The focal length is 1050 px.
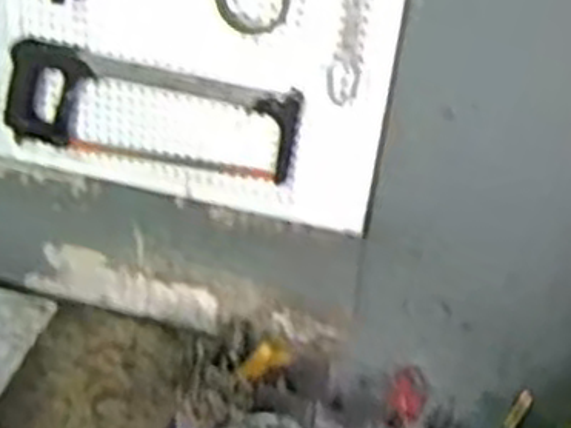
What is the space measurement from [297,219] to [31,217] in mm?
443

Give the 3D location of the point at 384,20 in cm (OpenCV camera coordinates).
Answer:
(11.2, -22.2, 124.1)

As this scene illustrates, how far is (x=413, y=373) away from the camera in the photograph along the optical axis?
1481 mm

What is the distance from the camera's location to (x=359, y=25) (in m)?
1.245

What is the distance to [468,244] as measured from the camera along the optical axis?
4.515 feet

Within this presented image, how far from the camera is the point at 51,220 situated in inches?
62.39

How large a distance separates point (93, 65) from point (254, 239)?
0.337m

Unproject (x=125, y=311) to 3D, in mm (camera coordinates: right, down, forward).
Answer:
(-255, 155, 1651)

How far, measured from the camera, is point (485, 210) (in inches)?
53.03

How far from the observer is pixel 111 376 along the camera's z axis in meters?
1.491

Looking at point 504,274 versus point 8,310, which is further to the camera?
point 8,310

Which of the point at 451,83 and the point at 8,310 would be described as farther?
the point at 8,310

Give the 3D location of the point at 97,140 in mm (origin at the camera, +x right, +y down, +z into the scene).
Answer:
(-253, -98, 1409)

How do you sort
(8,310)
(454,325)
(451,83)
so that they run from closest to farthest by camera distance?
(451,83)
(454,325)
(8,310)

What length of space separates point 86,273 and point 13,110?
1.080 ft

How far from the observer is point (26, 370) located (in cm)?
148.3

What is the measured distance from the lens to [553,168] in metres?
1.296

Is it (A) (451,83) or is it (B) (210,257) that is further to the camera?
(B) (210,257)

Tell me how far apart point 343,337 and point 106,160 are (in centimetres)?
42.4

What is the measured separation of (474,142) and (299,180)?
0.745 ft

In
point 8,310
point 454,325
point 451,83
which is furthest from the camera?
point 8,310

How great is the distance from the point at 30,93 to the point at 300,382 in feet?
2.125

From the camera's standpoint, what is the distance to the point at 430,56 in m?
1.264
